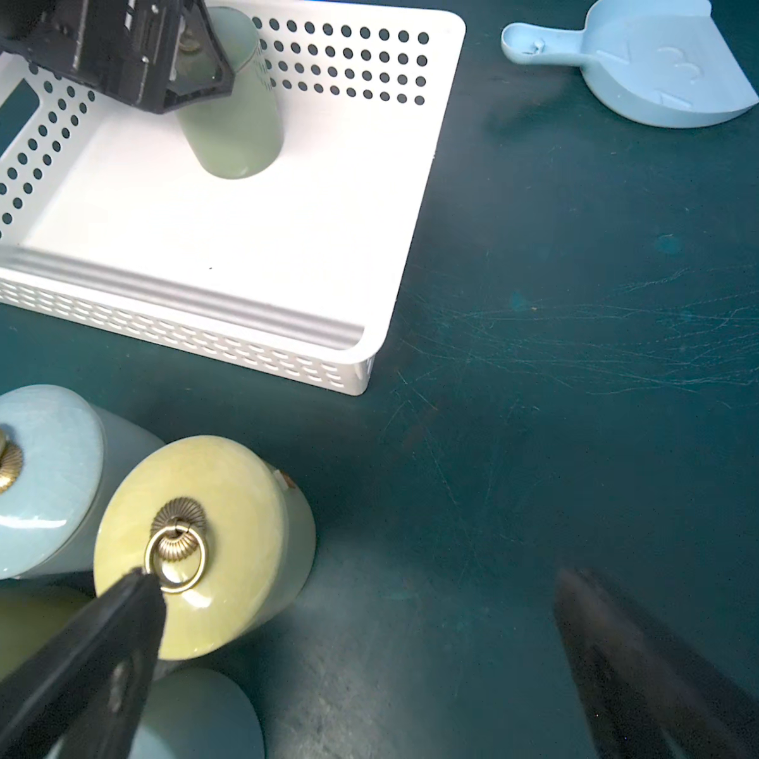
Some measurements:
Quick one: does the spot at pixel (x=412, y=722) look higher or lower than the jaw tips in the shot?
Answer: lower
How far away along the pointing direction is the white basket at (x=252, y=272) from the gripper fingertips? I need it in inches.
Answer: 10.4in
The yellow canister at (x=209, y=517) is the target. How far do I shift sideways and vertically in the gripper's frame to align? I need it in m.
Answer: 0.059m left, 0.044m down
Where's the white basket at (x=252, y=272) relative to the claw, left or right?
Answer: left
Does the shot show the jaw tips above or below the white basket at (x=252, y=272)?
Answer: below
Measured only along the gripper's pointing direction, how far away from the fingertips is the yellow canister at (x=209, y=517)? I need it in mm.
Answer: 67mm
